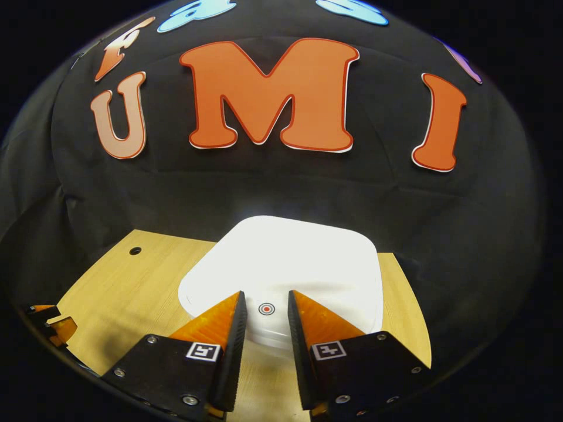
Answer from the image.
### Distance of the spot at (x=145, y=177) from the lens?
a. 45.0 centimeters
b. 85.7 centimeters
a

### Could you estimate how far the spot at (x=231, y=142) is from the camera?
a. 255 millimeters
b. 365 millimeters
b

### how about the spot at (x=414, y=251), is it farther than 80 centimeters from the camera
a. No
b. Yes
a

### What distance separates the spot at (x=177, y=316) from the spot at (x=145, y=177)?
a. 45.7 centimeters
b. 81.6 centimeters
a

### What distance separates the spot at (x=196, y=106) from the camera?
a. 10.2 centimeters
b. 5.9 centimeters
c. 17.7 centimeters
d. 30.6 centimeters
d

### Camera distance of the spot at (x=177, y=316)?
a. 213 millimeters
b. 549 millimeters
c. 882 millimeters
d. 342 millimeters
d

